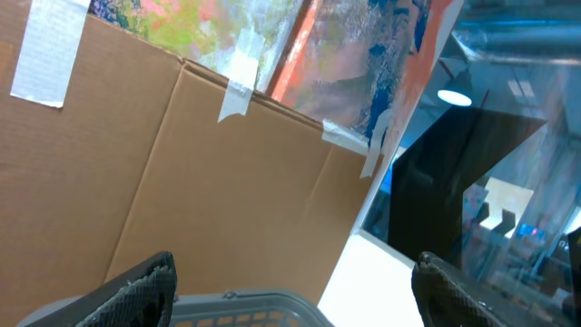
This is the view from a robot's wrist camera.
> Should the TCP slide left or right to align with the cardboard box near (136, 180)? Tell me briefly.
Left, judging by the image.
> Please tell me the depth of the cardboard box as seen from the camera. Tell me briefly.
About 17.5 inches.
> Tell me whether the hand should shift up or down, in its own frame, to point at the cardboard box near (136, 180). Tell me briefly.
You'd move down.
